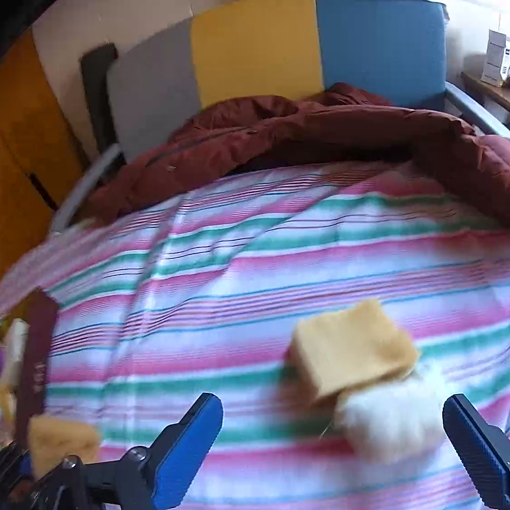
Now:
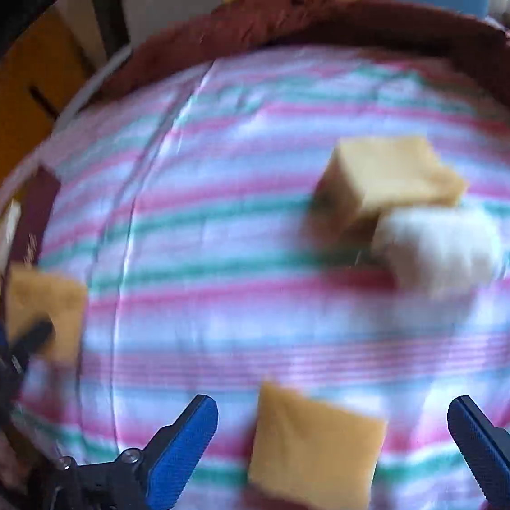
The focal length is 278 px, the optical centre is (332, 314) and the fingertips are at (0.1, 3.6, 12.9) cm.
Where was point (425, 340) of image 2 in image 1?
[389, 492]
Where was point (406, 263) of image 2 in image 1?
[360, 441]
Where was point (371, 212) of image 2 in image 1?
[329, 394]
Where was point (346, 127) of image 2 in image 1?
[310, 280]
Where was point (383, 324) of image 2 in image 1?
[351, 482]
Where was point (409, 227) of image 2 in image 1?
[361, 412]
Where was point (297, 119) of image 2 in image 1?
[265, 272]
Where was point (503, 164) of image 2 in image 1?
[467, 283]
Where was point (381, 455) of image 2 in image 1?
out of view
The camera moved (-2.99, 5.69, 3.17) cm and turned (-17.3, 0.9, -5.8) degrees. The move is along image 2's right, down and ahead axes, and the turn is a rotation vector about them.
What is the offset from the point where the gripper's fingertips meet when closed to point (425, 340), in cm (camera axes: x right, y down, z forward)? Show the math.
Same point in image 1: (389, 492)
Lens distortion: large, but it has little effect on this depth
Without the rotation = (389, 492) rotated by (17.3, -0.9, 5.8) degrees = (365, 394)
Shift in x = 365 − 425 = -60 px
Pixels from centre = 365 − 332 = 33 px
Depth = (focal length × move right − pixels from centre × move ahead) ÷ shift = (278 × (-2.99) − 33 × 3.17) ÷ (-60) = (-831.22 − 104.61) ÷ (-60) = -935.83 ÷ (-60) = 15.6 cm
Right of the camera ≈ 5.5 cm
Down from the camera ≈ 1.5 cm
From the fingertips = (right, down, depth) − fingertips = (5.5, 1.5, 15.6) − (0.1, 3.6, 12.9) = (5.4, -2.1, 2.7) cm
Is that point where the fingertips would close? no
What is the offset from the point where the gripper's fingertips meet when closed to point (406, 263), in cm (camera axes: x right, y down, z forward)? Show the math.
Same point in image 1: (360, 441)
Lens distortion: too large to triangulate
Depth ≈ 14.3 cm
Right of the camera ≈ 4.0 cm
Down from the camera ≈ -2.7 cm
From the fingertips = (right, down, depth) − fingertips = (4.0, -2.7, 14.3) − (0.1, 3.6, 12.9) = (3.9, -6.3, 1.4) cm
Is that point where the fingertips would close? no
